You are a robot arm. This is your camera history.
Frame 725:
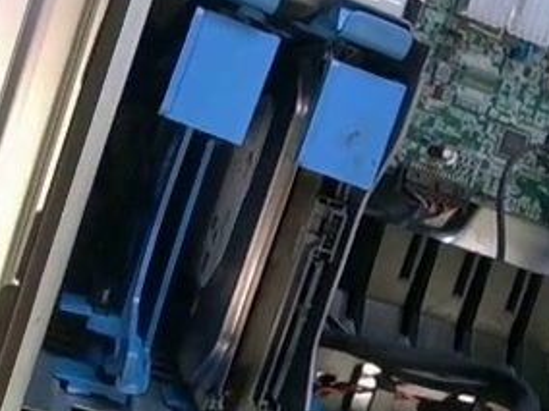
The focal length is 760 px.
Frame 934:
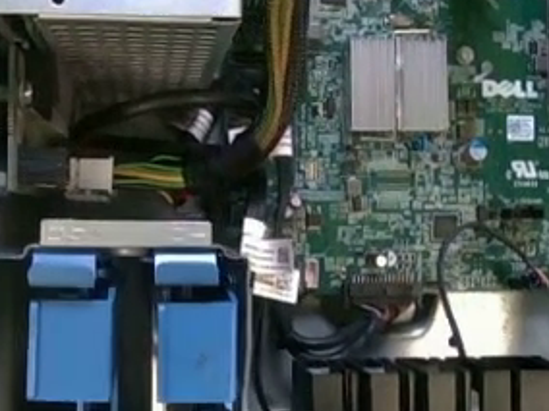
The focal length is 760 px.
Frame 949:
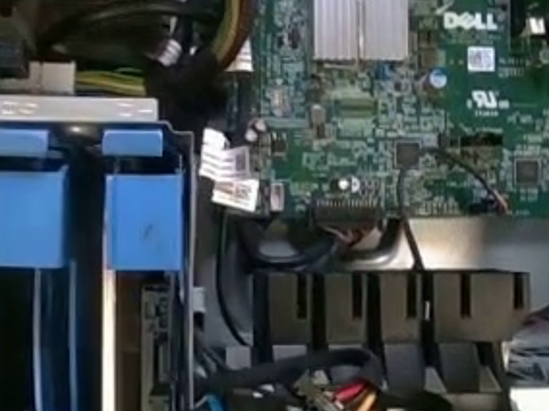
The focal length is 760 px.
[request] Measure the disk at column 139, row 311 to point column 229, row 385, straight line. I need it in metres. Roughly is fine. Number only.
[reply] 0.05
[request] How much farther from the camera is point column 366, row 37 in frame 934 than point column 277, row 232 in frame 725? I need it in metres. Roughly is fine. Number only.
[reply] 0.16
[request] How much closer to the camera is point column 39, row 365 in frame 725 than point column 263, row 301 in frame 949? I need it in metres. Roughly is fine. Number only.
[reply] 0.08
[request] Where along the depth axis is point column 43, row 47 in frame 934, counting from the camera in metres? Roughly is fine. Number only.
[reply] 0.21
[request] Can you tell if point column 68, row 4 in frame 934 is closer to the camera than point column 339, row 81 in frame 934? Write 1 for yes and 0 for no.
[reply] 1
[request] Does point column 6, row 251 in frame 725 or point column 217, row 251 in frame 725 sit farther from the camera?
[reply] point column 6, row 251 in frame 725
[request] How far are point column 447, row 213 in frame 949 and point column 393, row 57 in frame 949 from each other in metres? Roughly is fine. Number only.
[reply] 0.08
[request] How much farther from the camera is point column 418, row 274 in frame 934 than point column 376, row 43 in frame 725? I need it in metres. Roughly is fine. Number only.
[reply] 0.18
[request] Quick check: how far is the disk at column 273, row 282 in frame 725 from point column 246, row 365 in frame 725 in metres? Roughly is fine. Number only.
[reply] 0.02
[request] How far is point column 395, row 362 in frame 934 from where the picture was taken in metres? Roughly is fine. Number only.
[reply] 0.30
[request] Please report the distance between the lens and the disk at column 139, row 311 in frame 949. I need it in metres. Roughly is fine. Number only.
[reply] 0.21
